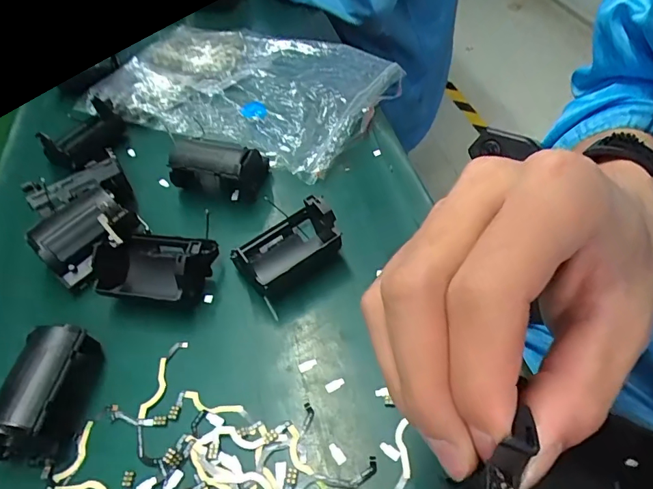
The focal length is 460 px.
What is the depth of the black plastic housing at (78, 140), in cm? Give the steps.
Edges: (47, 159), (118, 115)
Physical size ≈ 7.9 cm
Apparent size = √((118 − 47)² + (159 − 115)²) = 84 px
Depth = focal length × physical size ÷ apparent size = 460 × 7.9 ÷ 84 = 43.3 cm
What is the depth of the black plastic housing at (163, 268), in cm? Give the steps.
Edges: (92, 262), (212, 272)
Physical size ≈ 8.4 cm
Apparent size = √((212 − 92)² + (272 − 262)²) = 120 px
Depth = focal length × physical size ÷ apparent size = 460 × 8.4 ÷ 120 = 32.2 cm
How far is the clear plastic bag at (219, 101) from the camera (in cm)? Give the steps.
Edges: (75, 108), (404, 73)
Physical size ≈ 33.8 cm
Apparent size = √((404 − 75)² + (108 − 73)²) = 331 px
Depth = focal length × physical size ÷ apparent size = 460 × 33.8 ÷ 331 = 47.0 cm
